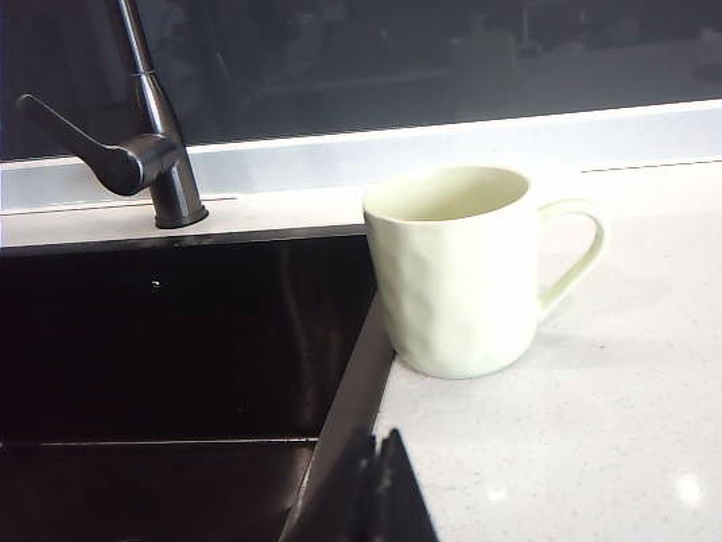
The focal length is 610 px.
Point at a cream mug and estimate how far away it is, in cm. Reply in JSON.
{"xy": [453, 231], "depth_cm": 26.6}
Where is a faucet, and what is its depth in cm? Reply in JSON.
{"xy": [151, 161], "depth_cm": 53.4}
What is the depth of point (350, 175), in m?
0.62
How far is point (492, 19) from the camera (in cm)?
58.1
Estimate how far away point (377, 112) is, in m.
0.62
